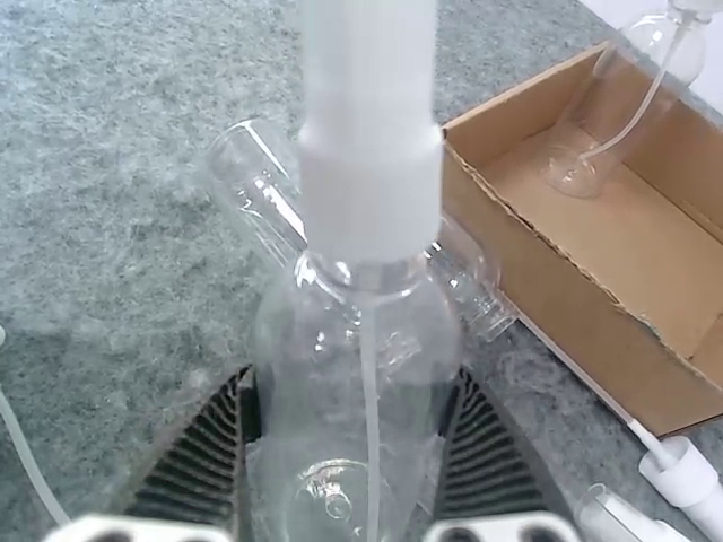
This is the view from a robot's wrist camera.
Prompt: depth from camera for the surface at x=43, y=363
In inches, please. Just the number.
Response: 7.3

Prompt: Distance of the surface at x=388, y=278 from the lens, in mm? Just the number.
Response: 89

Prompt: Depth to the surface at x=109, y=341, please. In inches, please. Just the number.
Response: 7.7

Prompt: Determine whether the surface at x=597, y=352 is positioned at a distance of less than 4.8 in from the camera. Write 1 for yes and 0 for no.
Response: 0

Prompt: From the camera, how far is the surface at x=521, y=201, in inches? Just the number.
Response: 11.2

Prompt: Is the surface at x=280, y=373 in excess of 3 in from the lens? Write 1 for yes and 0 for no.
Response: 1

